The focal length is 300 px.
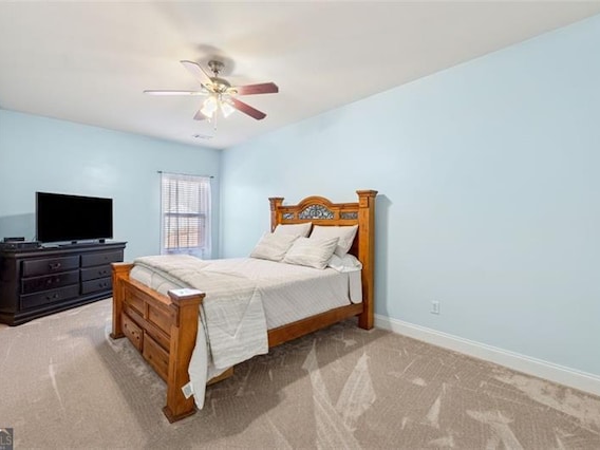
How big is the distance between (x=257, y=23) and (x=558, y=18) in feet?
7.09

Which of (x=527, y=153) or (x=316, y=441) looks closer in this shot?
(x=316, y=441)

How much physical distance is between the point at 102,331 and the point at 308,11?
3451 millimetres

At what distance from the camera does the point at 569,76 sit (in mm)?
2354

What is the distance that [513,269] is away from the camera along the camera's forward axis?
2586mm

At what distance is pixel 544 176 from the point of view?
2446 mm

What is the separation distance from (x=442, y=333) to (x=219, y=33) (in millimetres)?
3253

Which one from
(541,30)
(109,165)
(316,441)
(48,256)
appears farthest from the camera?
(109,165)

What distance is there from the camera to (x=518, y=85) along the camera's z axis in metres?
2.58

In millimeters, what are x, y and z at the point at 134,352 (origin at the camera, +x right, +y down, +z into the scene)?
(-1435, 1102, 2564)

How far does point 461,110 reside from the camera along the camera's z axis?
9.48 feet

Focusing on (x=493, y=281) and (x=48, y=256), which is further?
(x=48, y=256)

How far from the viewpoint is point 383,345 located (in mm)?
2927

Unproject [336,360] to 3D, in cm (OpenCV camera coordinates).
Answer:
(30, 114, 258)

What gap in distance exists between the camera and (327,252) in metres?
3.18

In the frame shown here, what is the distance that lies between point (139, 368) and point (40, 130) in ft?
12.6

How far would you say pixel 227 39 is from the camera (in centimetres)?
239

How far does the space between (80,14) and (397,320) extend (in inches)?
150

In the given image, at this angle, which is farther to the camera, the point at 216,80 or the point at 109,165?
the point at 109,165

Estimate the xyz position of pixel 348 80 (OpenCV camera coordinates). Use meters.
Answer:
(0.49, -1.49, 3.16)

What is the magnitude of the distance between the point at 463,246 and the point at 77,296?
455 centimetres

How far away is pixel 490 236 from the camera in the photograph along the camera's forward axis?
8.86ft

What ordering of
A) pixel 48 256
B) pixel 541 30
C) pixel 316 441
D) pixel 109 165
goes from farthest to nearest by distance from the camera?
pixel 109 165 > pixel 48 256 > pixel 541 30 > pixel 316 441
